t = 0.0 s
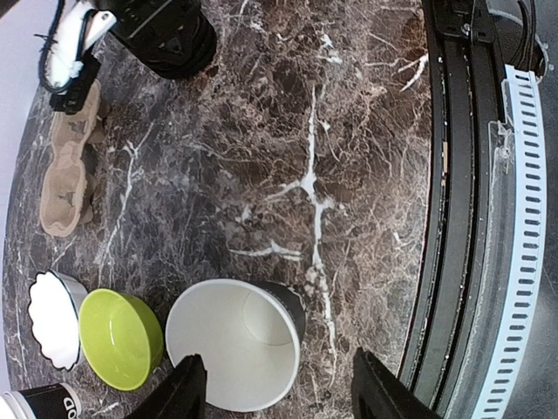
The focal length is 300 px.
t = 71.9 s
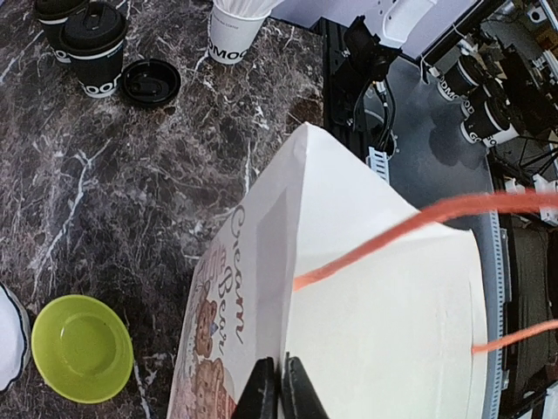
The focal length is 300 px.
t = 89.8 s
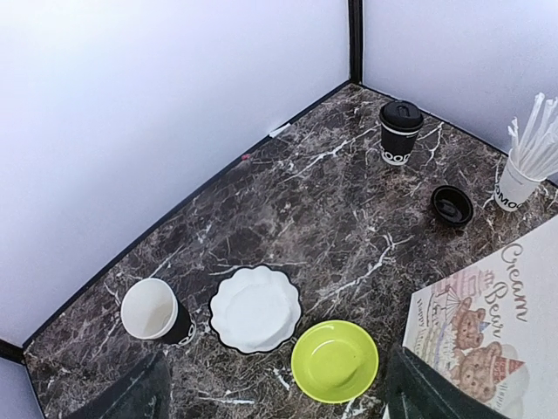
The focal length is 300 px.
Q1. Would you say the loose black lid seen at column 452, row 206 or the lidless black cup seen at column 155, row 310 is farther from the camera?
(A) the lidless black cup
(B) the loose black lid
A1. (B)

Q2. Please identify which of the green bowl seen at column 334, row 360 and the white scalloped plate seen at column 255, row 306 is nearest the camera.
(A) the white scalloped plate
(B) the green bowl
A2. (B)

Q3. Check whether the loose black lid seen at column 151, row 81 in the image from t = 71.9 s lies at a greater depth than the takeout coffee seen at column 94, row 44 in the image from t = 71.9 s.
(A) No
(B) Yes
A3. (B)

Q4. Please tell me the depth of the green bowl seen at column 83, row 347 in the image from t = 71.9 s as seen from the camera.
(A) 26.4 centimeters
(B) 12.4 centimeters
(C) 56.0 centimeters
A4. (A)

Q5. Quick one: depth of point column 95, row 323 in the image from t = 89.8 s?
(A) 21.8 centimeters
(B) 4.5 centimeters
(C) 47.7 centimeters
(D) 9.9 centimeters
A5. (C)

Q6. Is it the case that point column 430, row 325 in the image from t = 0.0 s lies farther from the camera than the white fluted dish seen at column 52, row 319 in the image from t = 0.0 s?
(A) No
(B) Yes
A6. (A)

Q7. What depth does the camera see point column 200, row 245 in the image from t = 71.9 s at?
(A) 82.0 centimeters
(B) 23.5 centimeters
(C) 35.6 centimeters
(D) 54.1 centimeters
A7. (C)

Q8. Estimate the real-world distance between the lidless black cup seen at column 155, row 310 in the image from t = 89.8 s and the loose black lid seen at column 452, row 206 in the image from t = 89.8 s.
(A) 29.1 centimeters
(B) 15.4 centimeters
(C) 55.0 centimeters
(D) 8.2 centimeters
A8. (C)

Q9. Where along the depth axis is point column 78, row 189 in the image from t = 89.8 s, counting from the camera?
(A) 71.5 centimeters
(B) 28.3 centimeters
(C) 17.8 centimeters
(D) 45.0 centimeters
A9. (D)

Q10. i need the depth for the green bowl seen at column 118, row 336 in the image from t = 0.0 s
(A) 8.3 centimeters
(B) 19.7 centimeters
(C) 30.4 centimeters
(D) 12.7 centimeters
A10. (C)

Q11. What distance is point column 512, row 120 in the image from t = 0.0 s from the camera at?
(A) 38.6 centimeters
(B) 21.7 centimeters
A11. (B)

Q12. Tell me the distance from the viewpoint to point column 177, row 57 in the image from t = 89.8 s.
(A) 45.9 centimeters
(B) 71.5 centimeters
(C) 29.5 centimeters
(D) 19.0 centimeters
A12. (A)

